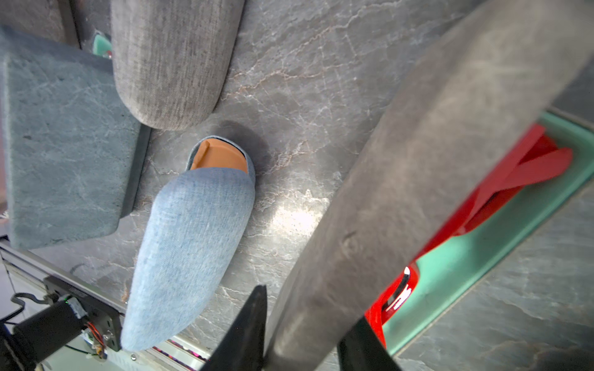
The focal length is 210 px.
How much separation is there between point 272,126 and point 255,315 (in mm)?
112

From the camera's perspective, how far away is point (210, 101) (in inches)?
5.87

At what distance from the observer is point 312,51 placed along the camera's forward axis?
13.0 centimetres

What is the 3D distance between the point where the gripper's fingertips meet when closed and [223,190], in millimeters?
66

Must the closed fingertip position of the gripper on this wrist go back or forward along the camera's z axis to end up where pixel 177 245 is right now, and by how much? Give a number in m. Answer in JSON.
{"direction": "forward", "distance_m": 0.023}

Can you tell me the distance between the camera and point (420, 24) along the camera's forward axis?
4.25 inches

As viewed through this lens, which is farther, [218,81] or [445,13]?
[218,81]

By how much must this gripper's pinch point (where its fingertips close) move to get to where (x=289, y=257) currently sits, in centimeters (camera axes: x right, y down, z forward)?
(-0.8, 0.8, 7.5)

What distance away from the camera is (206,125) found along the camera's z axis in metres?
0.171

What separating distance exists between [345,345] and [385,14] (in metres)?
0.145

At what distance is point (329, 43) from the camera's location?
12.5 cm

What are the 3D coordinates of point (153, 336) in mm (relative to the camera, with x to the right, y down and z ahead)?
(-102, 103, 147)

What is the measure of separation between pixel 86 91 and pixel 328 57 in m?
0.156

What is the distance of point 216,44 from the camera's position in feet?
0.416

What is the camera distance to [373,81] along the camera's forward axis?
0.121m

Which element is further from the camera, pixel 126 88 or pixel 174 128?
pixel 174 128

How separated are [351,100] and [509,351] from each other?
172 millimetres

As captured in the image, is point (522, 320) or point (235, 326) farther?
point (522, 320)

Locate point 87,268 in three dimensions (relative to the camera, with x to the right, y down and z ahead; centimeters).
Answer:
(-31.6, 12.3, 31.2)

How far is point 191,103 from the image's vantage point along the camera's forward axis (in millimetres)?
134

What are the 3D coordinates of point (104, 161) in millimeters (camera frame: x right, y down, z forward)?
(-154, -14, 166)

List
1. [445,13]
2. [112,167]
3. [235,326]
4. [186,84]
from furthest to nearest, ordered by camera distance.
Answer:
[112,167], [186,84], [445,13], [235,326]

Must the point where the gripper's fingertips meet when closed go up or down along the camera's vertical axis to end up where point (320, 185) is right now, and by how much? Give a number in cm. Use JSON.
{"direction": "up", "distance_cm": 4.7}

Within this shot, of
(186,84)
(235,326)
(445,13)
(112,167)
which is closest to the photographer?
(235,326)

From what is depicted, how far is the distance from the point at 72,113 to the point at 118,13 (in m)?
0.079

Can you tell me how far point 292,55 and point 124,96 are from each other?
100mm

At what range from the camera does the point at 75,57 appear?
124mm
